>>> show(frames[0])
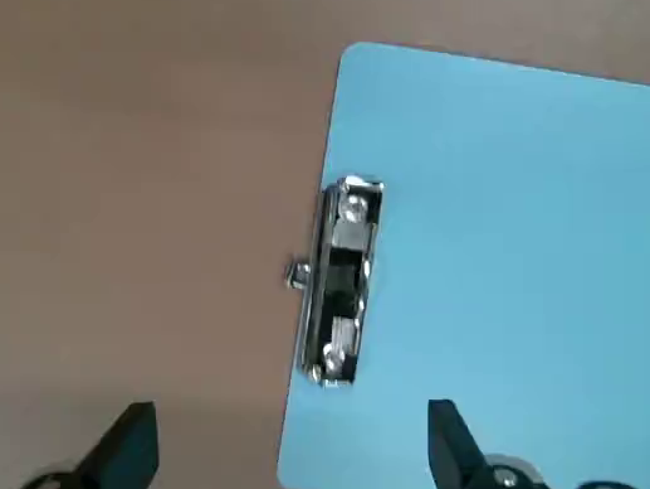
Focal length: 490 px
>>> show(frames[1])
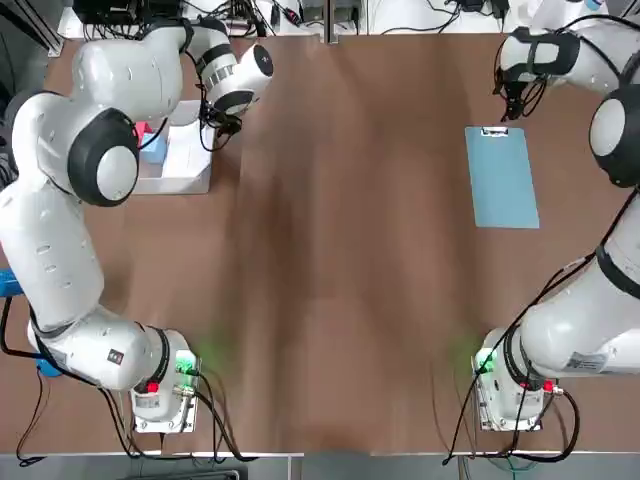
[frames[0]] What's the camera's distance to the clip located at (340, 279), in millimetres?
Approximately 223 mm
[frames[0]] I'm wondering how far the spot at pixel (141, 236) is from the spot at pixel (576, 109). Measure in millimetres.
Approximately 209 mm
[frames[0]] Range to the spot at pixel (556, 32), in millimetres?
Approximately 212 mm
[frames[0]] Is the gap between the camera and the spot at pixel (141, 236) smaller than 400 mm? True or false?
True
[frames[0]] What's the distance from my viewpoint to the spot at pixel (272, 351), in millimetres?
Approximately 235 mm
